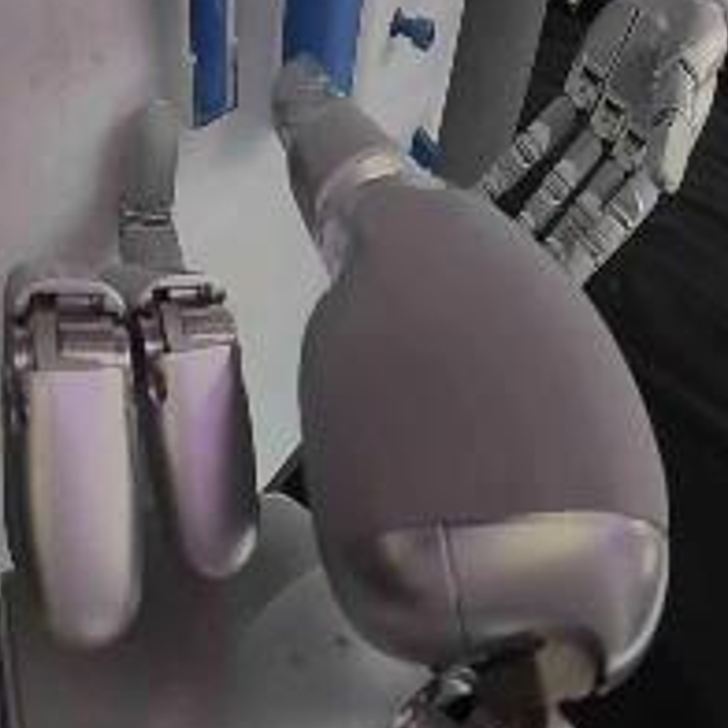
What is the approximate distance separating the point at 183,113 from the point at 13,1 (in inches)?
2.33

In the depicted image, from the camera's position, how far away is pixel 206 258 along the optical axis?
18.1 centimetres

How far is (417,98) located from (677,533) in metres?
0.892

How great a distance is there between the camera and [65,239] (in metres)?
0.119

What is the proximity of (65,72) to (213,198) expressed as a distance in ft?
0.252

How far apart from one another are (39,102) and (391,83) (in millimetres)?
197

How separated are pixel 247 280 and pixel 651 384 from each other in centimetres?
106.3

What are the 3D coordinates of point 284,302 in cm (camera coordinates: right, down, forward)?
(-4.1, -2.5, 25.8)

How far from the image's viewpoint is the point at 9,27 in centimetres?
7.7

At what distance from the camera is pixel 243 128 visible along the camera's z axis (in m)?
0.166

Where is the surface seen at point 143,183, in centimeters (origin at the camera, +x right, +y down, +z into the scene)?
(-5.9, -3.8, 12.0)

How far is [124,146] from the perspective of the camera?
0.394ft

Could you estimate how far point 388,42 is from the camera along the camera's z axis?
0.740 feet

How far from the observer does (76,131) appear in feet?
0.348

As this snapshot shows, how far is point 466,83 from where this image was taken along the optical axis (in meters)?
0.409

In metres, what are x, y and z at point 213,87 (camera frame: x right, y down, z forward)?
(-0.041, -0.061, 0.125)

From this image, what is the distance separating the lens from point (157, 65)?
12.0 centimetres
